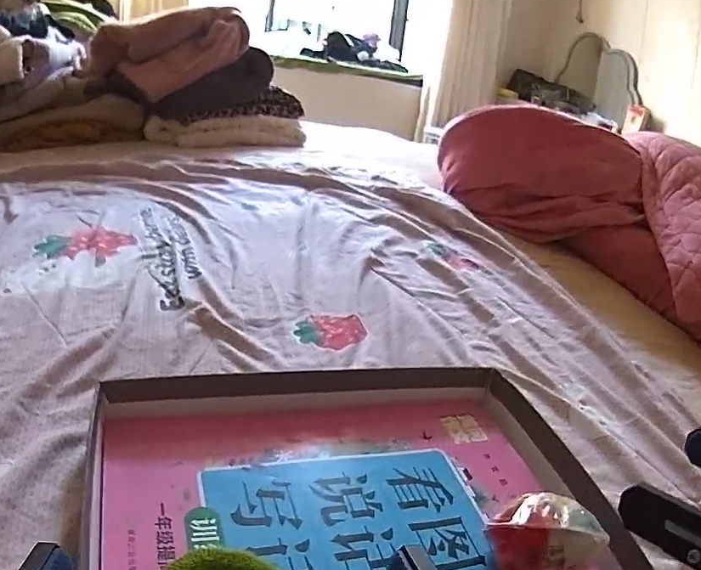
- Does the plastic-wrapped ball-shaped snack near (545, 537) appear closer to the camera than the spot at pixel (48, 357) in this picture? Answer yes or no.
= yes
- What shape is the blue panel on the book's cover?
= Roughly rectangular
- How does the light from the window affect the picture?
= The window is overexposed and very bright, while the room in front of it is dimmer.
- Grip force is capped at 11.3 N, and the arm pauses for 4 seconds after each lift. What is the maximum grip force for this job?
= The grip force is capped at 11.3 N.
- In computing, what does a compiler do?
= Translates source code into machine code
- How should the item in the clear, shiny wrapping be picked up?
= Grip it gently around its sides so the wrapping doesn't tear or slip.
